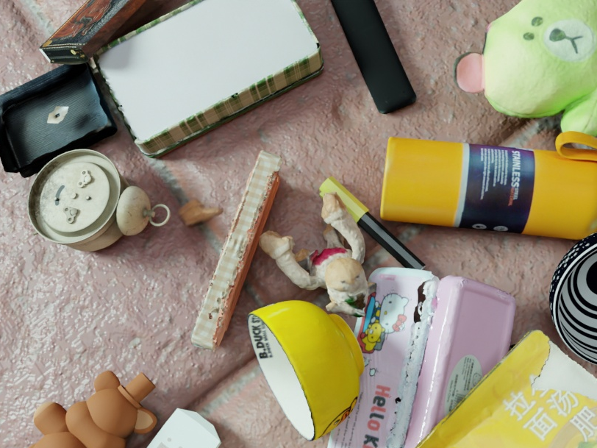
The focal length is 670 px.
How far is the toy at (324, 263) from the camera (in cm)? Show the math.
Edge pixels: (262, 233), (363, 314)
True size ≈ 11.5 cm
Size in pixels = √((363 - 262)² + (314 - 233)²) = 129 px
Distance from the camera = focal length · true size / size in pixels = 670 · 11.5 / 129 = 59.7 cm
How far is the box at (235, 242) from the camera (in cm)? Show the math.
Edge pixels: (273, 153), (203, 348)
True size ≈ 18.7 cm
Size in pixels = √((273 - 203)² + (348 - 153)²) = 207 px
Distance from the camera = focal length · true size / size in pixels = 670 · 18.7 / 207 = 60.5 cm
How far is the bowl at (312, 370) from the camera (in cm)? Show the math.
Edge pixels: (270, 304), (333, 429)
True size ≈ 11.7 cm
Size in pixels = √((333 - 270)² + (429 - 304)²) = 140 px
Distance from the camera = focal length · true size / size in pixels = 670 · 11.7 / 140 = 56.0 cm
